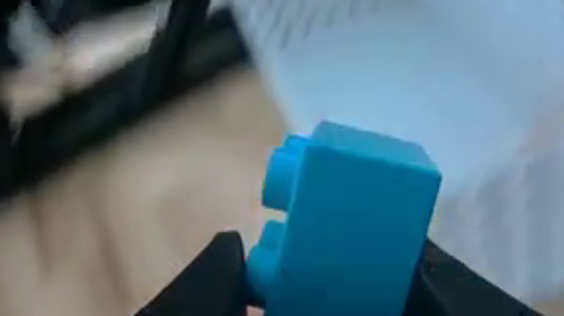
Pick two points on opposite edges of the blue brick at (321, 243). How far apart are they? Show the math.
Actual size ≈ 2.4 cm
Endpoints: (262, 228), (415, 267)
Size in the image = √((415 − 262)² + (267 − 228)²) = 158 px
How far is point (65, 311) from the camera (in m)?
0.41
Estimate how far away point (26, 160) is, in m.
0.50
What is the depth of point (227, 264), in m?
0.09
